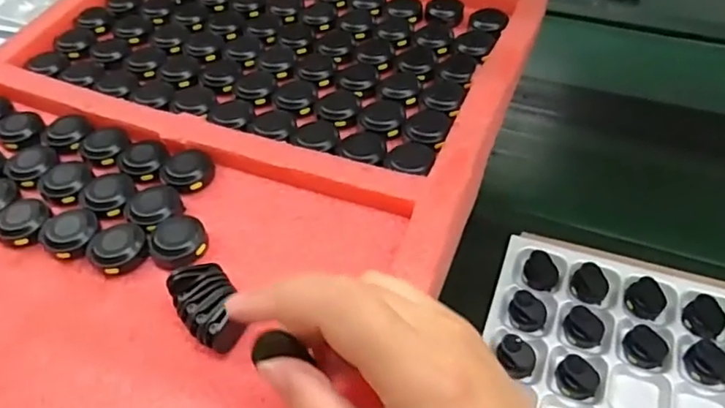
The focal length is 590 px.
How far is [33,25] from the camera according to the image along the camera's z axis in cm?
44.8

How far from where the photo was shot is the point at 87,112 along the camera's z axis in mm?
382

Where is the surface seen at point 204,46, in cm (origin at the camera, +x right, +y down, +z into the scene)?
(-11.8, -11.7, 43.7)

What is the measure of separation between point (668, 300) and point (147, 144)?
1.392ft

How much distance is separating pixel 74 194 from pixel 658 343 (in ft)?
1.406

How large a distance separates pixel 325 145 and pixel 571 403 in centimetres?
26.8

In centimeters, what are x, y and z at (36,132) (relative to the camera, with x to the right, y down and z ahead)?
(-21.2, -4.6, 38.2)

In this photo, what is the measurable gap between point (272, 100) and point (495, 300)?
251mm

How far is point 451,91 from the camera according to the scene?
381mm

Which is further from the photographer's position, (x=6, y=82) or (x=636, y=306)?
(x=636, y=306)

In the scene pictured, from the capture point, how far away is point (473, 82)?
0.379 meters

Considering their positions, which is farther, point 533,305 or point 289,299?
point 533,305

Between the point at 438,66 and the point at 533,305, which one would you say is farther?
the point at 533,305

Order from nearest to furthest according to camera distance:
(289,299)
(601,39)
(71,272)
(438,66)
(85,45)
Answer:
1. (289,299)
2. (71,272)
3. (438,66)
4. (85,45)
5. (601,39)

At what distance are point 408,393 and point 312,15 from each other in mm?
349

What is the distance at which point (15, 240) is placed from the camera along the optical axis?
32.6 cm

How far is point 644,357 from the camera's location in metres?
0.456

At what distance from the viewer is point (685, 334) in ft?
1.518

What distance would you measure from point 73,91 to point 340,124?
18.6 cm

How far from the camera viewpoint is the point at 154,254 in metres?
0.314

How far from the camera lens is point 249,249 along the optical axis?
12.75 inches

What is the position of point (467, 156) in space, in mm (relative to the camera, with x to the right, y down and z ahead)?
(60, -27, 334)

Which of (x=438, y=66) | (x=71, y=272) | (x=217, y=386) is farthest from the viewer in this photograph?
(x=438, y=66)
